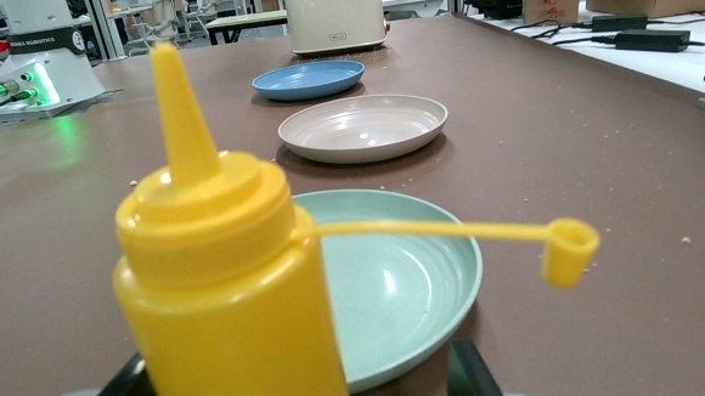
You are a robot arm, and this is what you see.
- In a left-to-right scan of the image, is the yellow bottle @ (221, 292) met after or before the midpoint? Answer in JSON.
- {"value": "before"}
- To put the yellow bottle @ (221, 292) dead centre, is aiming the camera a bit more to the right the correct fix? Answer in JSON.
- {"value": "no"}
